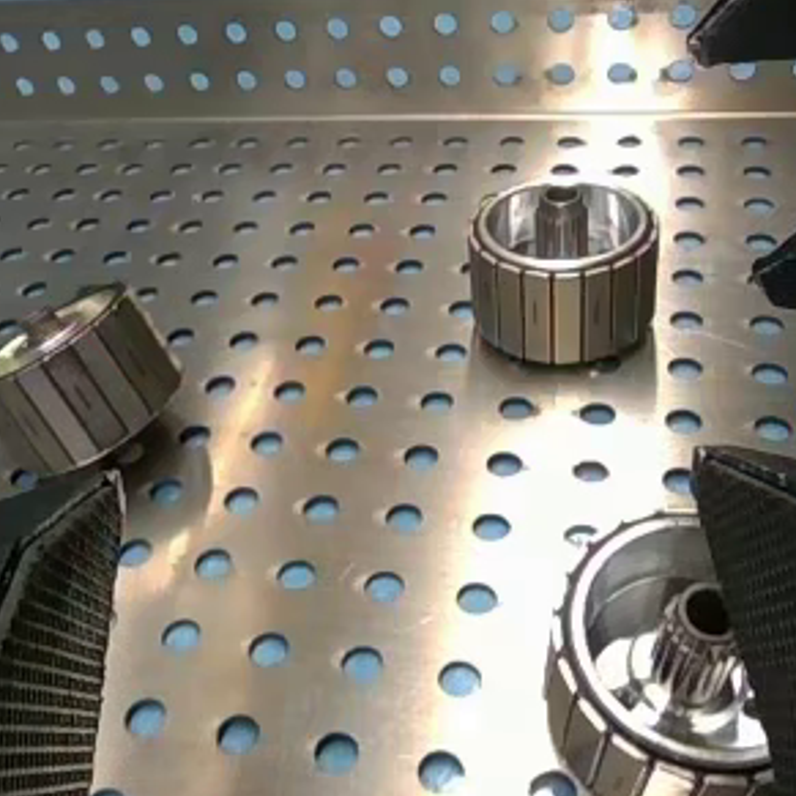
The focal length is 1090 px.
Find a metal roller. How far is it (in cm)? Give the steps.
Location: (83, 373)
Endpoints: (31, 315), (117, 444)
Apparent size = √((117 − 31)² + (444 − 315)²) = 155 px
Actual size ≈ 3.1 cm
Depth = focal length × actual size ÷ apparent size = 1090 × 3.1 ÷ 155 = 21.8 cm
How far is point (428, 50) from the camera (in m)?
0.299
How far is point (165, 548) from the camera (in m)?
0.202
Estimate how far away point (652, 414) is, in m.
0.210
